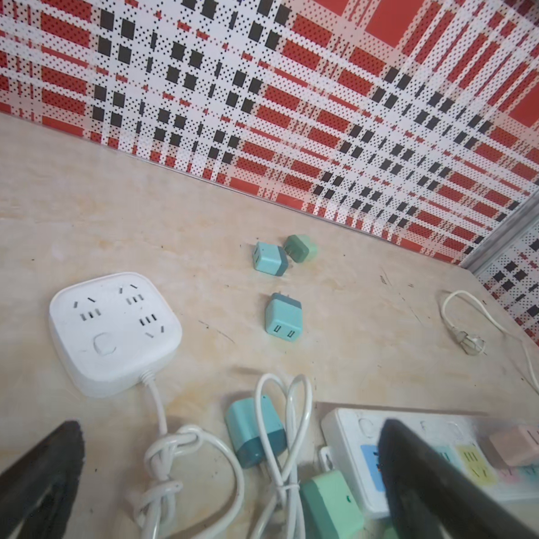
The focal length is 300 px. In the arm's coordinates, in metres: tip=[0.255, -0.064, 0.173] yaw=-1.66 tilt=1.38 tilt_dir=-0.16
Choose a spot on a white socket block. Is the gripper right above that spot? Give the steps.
White socket block: pixel (114, 331)
Spot straight below the gripper: below the picture
Gap right in the picture ≈ -0.054 m
Gap up in the picture ≈ 0.130 m
Picture right, in the arm's axes = (cos(yaw), sin(yaw)) = (cos(-1.66), sin(-1.66)) = (-0.089, -0.996)
Picture up, in the arm's axes = (-sin(yaw), cos(yaw)) = (0.996, -0.089)
Move = gap right * picture right + gap up * picture up = -0.054 * (-0.089, -0.996) + 0.130 * (0.996, -0.089) = (0.134, 0.042) m
Goal = tip + move = (0.255, -0.064) + (0.134, 0.042) = (0.389, -0.022) m
Length of the move = sqrt(0.134^2 + 0.042^2) = 0.140 m
Lined up (within 0.02 m)? 0.140 >= 0.02, so no
